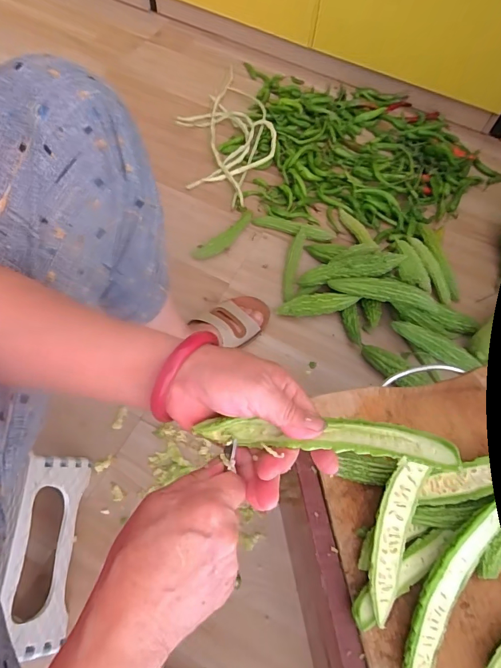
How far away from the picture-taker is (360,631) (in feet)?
1.134

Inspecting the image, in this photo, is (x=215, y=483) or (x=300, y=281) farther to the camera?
(x=300, y=281)

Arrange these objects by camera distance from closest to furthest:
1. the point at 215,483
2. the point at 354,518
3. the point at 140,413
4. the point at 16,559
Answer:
the point at 215,483
the point at 354,518
the point at 16,559
the point at 140,413

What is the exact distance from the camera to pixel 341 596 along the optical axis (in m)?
0.371

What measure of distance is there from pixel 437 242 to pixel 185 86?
2.461 feet

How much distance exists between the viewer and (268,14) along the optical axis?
44.47 inches

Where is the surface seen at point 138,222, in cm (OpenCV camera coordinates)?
(-11.5, -11.5, 40.9)

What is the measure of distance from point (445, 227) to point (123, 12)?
1.119 meters

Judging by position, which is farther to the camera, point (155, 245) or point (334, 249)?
point (334, 249)

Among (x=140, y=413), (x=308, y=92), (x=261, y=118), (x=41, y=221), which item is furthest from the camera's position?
(x=308, y=92)

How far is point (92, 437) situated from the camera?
0.650m

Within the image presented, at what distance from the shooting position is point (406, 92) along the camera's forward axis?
0.992 meters

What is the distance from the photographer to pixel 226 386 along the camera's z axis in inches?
10.43

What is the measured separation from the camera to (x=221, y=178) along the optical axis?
0.894 meters

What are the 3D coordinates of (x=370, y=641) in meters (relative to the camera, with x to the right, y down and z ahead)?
(0.105, 0.268, 0.346)

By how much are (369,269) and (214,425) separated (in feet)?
1.745

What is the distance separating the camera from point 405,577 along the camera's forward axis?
35.5 cm

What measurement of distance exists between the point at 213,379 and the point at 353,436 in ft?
0.338

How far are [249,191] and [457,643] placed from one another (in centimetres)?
81.9

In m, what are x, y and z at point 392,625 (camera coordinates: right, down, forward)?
(0.127, 0.260, 0.353)

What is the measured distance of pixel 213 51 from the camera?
3.614ft

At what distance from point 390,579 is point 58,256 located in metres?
0.409

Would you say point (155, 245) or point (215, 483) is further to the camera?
point (155, 245)
